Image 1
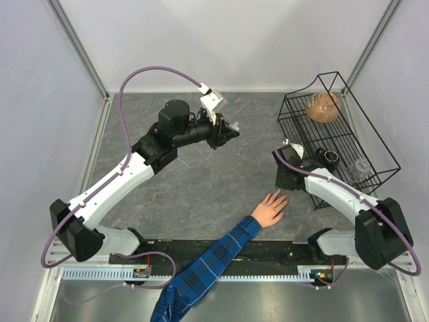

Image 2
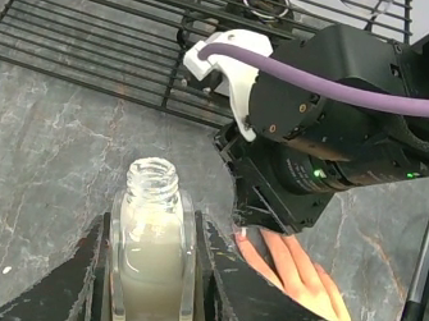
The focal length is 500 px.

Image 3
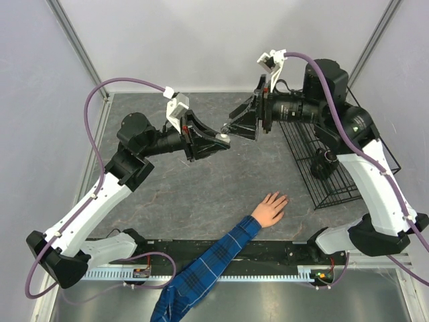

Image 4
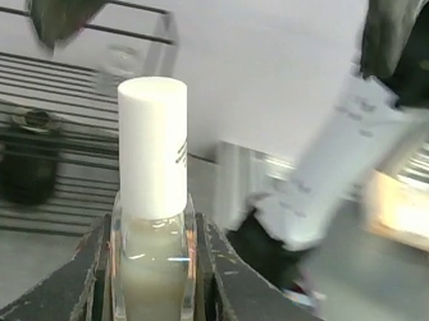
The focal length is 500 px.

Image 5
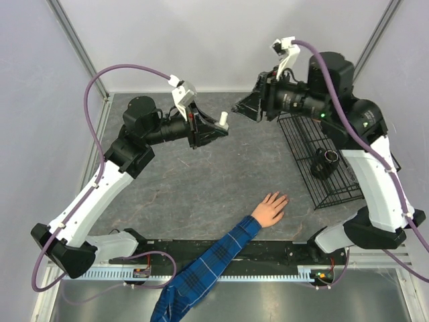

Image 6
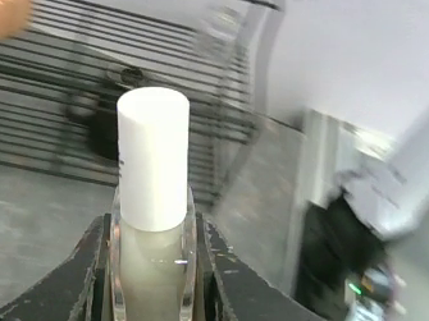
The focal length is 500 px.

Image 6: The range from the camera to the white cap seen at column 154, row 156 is 0.106 m.
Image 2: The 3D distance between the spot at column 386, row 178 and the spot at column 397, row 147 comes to 0.030 m.
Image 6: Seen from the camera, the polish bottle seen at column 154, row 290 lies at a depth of 0.117 m.
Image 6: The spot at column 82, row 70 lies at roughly 0.761 m from the camera.
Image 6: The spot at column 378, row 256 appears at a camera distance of 0.557 m.
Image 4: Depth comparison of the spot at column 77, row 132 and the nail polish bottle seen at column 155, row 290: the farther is the spot at column 77, row 132.
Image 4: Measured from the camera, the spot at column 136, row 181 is 0.113 m away.
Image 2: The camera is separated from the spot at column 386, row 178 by 0.314 m.
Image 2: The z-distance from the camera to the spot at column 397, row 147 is 0.290 m.
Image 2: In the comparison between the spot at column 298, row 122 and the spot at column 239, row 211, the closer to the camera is the spot at column 298, row 122.
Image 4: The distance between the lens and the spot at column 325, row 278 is 0.741 m.
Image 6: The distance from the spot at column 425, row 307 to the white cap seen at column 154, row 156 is 0.676 m.
